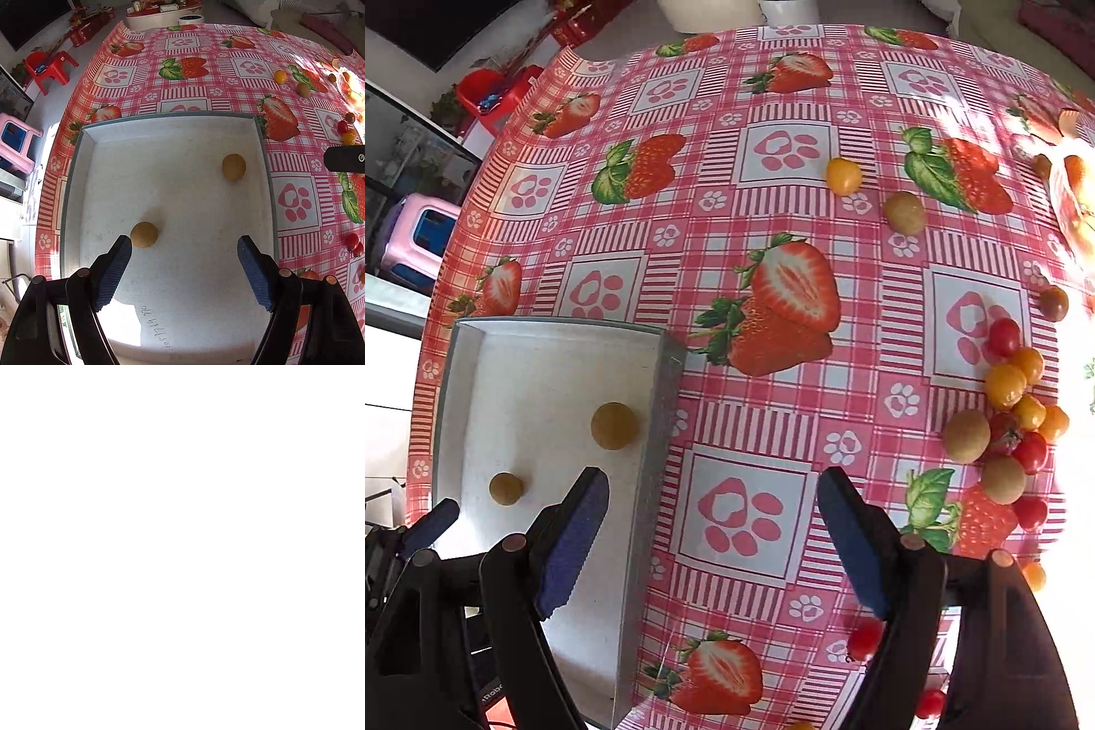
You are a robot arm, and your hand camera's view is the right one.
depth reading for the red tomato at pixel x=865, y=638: 5.1 inches
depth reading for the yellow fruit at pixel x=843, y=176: 6.9 inches
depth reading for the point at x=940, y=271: 6.6 inches
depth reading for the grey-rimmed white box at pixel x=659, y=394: 6.5 inches
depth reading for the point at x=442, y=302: 8.8 inches
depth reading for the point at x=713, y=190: 8.6 inches
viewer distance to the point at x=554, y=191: 10.7 inches
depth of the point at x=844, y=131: 8.0 inches
